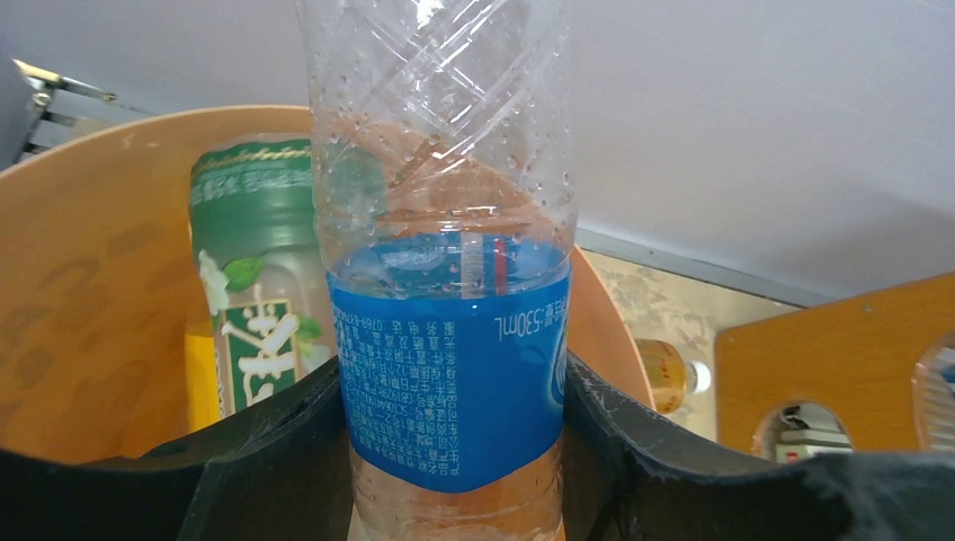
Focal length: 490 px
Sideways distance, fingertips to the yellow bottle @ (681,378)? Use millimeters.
172 millimeters to the right
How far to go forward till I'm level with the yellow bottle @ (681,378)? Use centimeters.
about 12.4 centimeters
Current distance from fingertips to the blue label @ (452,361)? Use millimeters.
about 60 millimeters
